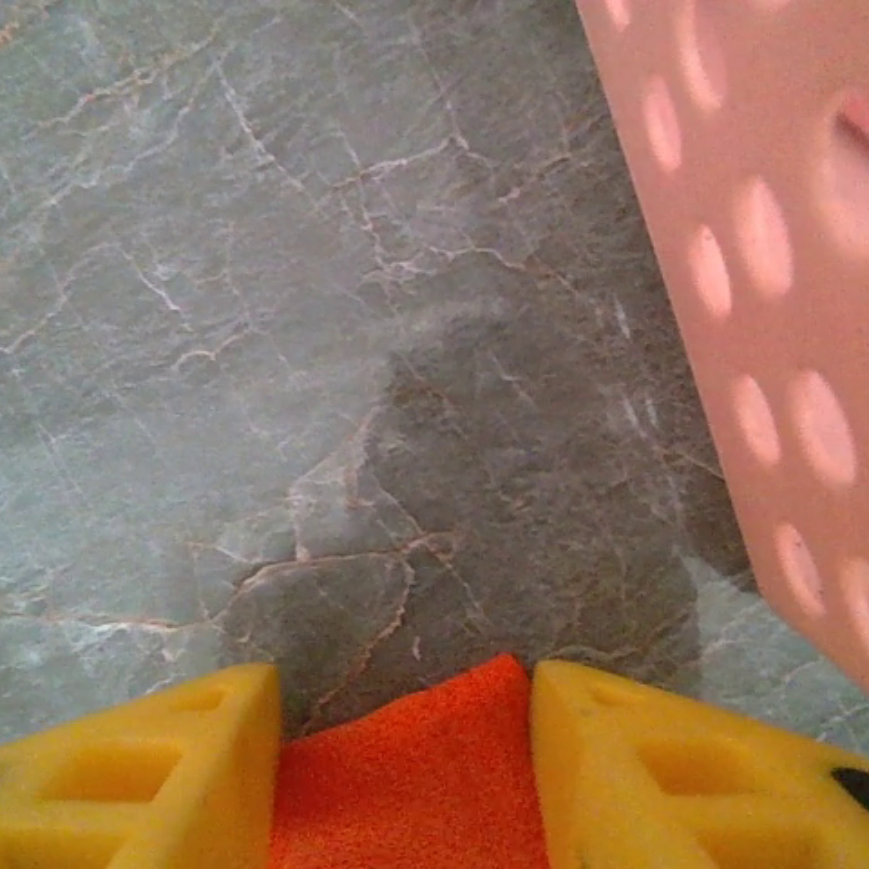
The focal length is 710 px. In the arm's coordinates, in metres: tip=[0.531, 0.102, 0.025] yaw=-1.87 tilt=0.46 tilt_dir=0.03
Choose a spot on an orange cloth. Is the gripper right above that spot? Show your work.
Orange cloth: at (419, 786)
Where the gripper would land: (409, 689)
Gap right in the picture ≈ 0.001 m
Gap up in the picture ≈ -0.013 m
Picture right, in the arm's axes = (cos(yaw), sin(yaw)) = (cos(-1.87), sin(-1.87)) = (-0.295, -0.956)
Picture up, in the arm's axes = (-sin(yaw), cos(yaw)) = (0.956, -0.295)
Move = gap right × picture right + gap up × picture up = 0.001 × (-0.295, -0.956) + (-0.013) × (0.956, -0.295) = (-0.013, 0.003) m
Goal = tip + move = (0.531, 0.102) + (-0.013, 0.003) = (0.518, 0.105) m
Length of the move = √((-0.013)² + 0.003²) = 0.013 m
Lined up (within 0.02 m)? 0.013 < 0.02, so yes
